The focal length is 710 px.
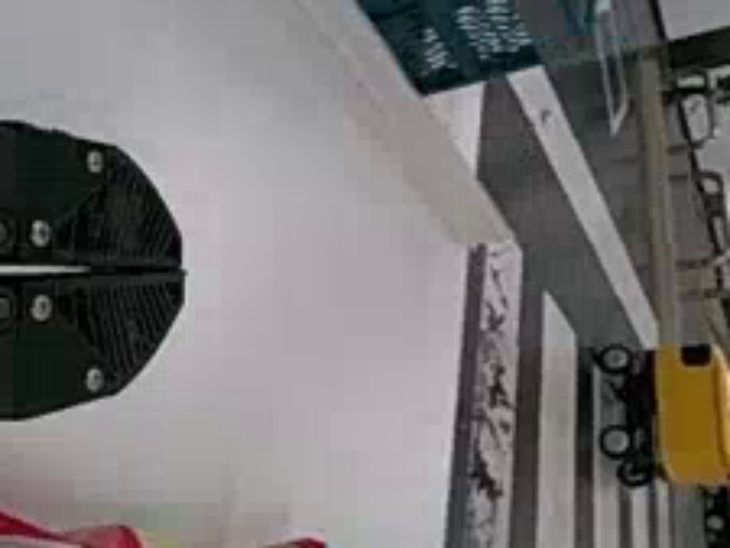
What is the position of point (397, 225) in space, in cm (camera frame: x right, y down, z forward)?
(2.6, -3.8, 54.7)

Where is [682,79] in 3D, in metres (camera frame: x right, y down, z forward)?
(3.833, -2.352, 8.260)

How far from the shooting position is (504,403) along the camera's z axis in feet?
9.110

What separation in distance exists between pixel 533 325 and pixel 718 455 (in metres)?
1.470

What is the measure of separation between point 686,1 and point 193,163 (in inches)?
385.45

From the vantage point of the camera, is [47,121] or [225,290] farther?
[225,290]

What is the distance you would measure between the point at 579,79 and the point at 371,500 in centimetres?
489.1

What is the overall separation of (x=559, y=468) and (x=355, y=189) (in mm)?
3076

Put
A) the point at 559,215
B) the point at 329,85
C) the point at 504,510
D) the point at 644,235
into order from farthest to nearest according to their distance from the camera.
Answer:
the point at 644,235
the point at 559,215
the point at 504,510
the point at 329,85

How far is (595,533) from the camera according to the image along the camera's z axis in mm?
3664

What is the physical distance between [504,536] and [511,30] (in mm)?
2404

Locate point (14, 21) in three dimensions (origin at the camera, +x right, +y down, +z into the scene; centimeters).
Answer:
(-13.9, -10.1, 28.5)

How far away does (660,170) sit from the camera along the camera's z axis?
7.034 meters

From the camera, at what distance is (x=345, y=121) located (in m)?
0.499

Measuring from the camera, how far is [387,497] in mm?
481

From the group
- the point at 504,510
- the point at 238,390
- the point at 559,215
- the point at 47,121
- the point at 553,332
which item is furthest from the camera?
the point at 559,215

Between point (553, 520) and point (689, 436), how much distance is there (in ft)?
4.015

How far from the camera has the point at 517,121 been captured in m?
3.441

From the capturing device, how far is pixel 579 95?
188.87 inches

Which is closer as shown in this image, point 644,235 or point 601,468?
point 601,468

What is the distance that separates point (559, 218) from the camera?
12.760 feet

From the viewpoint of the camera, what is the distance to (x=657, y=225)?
266.73 inches

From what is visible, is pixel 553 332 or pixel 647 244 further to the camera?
pixel 647 244
